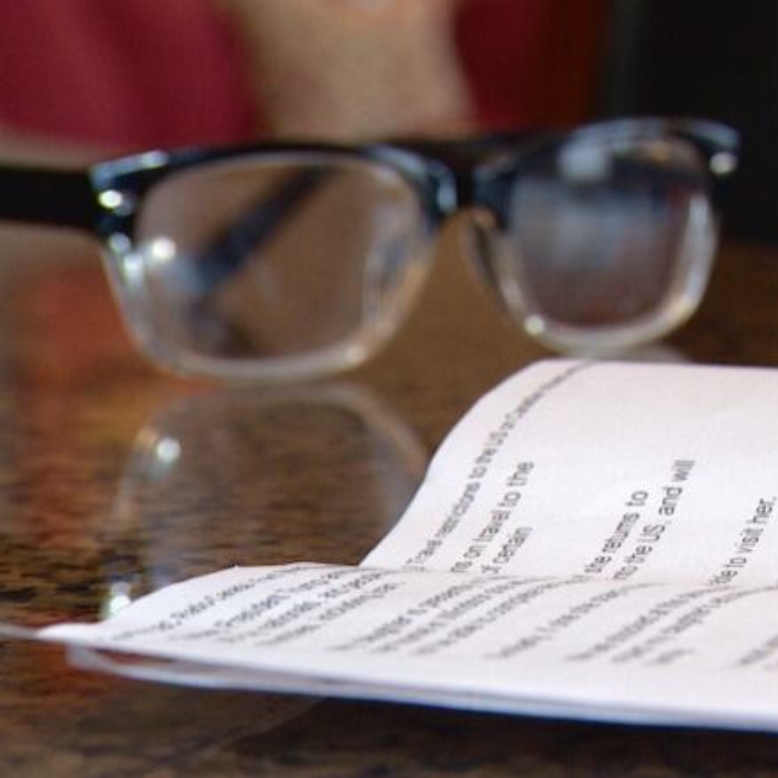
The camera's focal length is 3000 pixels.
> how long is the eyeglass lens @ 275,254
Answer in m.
0.05
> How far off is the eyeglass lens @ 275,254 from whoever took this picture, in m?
0.53
